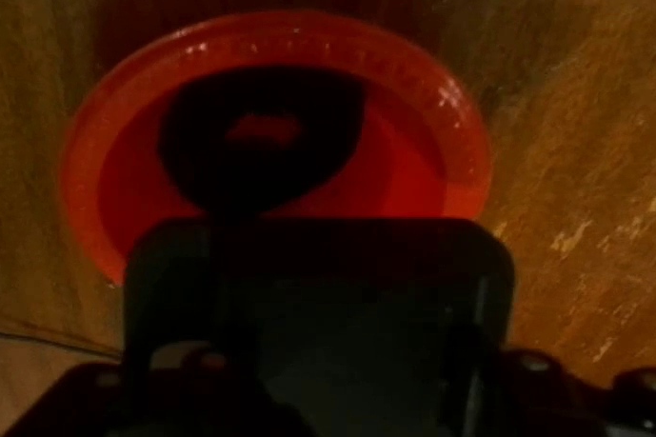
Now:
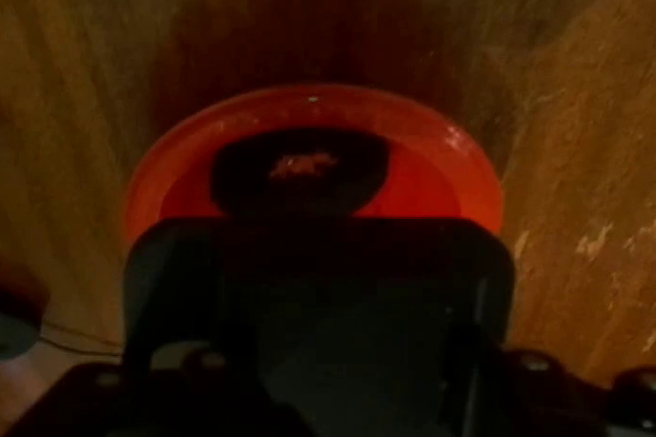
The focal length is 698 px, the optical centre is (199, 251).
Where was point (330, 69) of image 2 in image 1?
[330, 9]
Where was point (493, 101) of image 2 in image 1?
[500, 65]
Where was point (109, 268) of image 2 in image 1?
[41, 234]
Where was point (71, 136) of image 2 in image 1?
[15, 64]
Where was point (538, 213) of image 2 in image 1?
[521, 201]
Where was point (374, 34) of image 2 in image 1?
out of view
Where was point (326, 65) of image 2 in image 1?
[326, 2]
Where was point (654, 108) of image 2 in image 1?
out of view
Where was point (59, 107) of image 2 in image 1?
[4, 24]
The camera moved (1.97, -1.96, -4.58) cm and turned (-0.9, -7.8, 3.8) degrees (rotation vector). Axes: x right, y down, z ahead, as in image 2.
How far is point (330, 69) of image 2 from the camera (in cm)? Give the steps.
Match in image 1: (330, 9)
Lens distortion: small
Corrected for the turn = (330, 9) rotated by (0.9, 7.8, -3.8) degrees = (415, -24)
Disparity in y = -24 - 69 = -93 px
Pixels from centre = -24 - 251 = -275 px
Depth = (focal length · move down - pixels from centre · move ahead) / disparity = (698 · (-1.96) - (-275) · (-4.58)) / (-93) = (-1368.08 - 1259.5) / (-93) = -2627.58 / (-93) = 28.3 cm
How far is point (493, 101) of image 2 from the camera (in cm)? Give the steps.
Match in image 1: (500, 65)
Lens distortion: small
Corrected for the turn = (500, 65) rotated by (0.9, 7.8, -3.8) degrees = (607, 15)
Disparity in x = 607 - 493 = 114 px
Pixels from centre = 607 - 199 = 408 px
Depth = (focal length · move right - pixels from centre · move ahead) / disparity = (698 · 1.97 - 408 · (-4.58)) / 114 = (1375.06 - (-1868.64)) / 114 = 3243.7 / 114 = 28.5 cm
